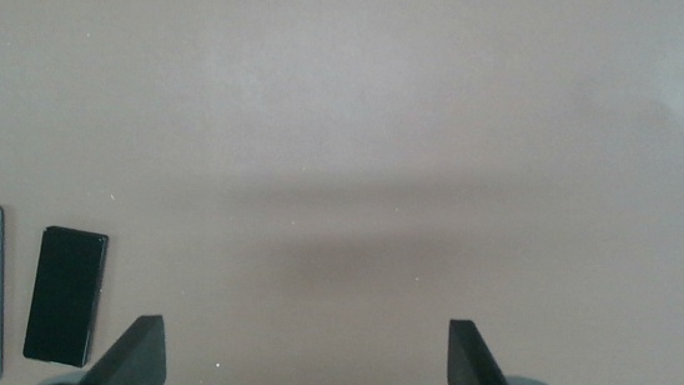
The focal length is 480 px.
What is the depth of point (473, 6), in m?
0.55
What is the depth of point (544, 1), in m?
0.55
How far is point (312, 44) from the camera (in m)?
0.55
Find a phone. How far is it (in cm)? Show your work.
Pixel: (64, 293)
Endpoints: (54, 361), (77, 230)
Size in the image = √((77 − 54)² + (361 − 230)²) = 133 px
Actual size ≈ 15.8 cm
Depth = focal length × actual size ÷ size in the image = 480 × 15.8 ÷ 133 = 57.0 cm
